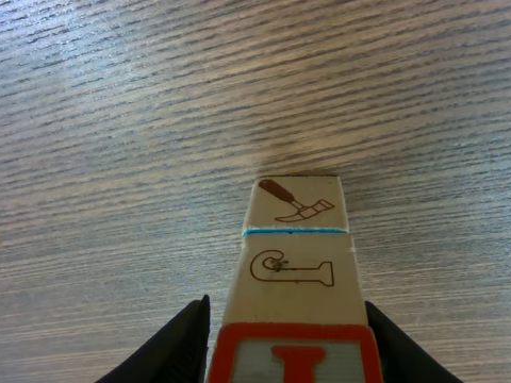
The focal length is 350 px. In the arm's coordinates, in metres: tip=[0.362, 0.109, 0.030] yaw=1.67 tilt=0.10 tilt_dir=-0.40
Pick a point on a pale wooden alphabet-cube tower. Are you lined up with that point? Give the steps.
Pale wooden alphabet-cube tower: pixel (301, 202)
Going straight down, the gripper lands at: (287, 228)
Gap right in the image ≈ 0.005 m
Gap up in the image ≈ 0.022 m
Image right, in the arm's axes = (cos(yaw), sin(yaw)) = (cos(1.67), sin(1.67)) = (-0.099, 0.995)
Image up, in the arm's axes = (-sin(yaw), cos(yaw)) = (-0.995, -0.099)
Move = gap right * image right + gap up * image up = 0.005 * (-0.099, 0.995) + 0.022 * (-0.995, -0.099) = (-0.022, 0.003) m
Target = tip + move = (0.362, 0.109) + (-0.022, 0.003) = (0.340, 0.112) m
Distance to move = sqrt((-0.022)^2 + 0.003^2) = 0.022 m
Lined up (within 0.02 m)? 0.022 >= 0.02, so no
